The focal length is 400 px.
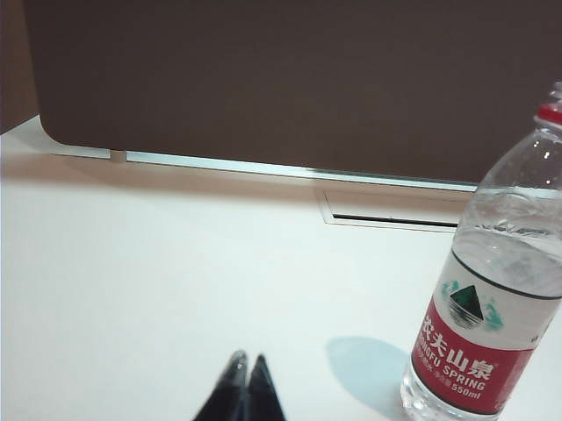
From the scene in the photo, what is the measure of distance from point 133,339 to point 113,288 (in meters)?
0.071

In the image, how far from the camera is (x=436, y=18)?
0.545 meters

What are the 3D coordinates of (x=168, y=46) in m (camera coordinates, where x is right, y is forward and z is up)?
(-0.164, 0.545, 0.225)

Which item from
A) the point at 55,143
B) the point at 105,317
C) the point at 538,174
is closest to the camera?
the point at 538,174

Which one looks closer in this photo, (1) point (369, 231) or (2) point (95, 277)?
(2) point (95, 277)

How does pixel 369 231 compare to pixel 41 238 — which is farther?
pixel 369 231

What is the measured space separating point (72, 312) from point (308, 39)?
44.0 cm

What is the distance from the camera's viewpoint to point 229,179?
2.041 feet

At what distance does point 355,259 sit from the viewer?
46.1cm

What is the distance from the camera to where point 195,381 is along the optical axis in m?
0.288

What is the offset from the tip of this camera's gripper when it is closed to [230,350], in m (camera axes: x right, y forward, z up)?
(-0.037, 0.222, -0.072)

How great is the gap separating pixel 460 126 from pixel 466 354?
1.591 feet

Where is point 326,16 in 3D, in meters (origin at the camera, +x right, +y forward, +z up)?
(0.050, 0.536, 0.262)

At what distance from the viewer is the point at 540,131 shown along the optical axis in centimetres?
20.1

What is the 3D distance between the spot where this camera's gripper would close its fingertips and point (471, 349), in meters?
0.181

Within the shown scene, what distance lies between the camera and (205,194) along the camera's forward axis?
0.564 metres

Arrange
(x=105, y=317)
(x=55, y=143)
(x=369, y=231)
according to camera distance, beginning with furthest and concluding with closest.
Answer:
(x=55, y=143)
(x=369, y=231)
(x=105, y=317)

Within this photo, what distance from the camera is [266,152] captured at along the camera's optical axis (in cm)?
63.5

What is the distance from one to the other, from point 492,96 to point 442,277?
0.474 metres

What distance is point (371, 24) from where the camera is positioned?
545 mm

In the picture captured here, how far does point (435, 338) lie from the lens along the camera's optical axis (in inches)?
9.71

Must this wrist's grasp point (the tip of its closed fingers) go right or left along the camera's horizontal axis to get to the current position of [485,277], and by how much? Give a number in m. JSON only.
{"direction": "right", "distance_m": 0.114}

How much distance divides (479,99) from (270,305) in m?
0.468

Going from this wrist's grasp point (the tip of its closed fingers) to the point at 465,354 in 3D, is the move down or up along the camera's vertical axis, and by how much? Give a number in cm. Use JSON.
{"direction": "down", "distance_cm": 4.5}

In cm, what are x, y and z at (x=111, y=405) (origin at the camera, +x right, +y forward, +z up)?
(-11.6, 26.3, -12.8)

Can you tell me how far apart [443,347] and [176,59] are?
1.624 feet
